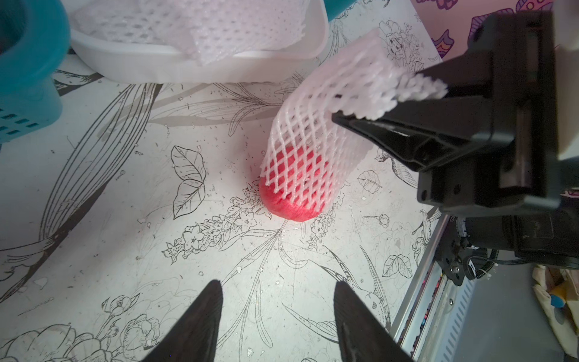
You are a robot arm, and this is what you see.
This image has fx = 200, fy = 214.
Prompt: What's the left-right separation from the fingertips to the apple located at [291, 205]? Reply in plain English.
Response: Measured sideways from the fingers, the position of the apple is 0.010 m right.

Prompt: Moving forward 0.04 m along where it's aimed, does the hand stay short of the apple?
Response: Yes.

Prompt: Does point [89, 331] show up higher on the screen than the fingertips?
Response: No.

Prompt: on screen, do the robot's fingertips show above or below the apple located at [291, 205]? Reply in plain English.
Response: The robot's fingertips appear below the apple located at [291, 205] in the photo.

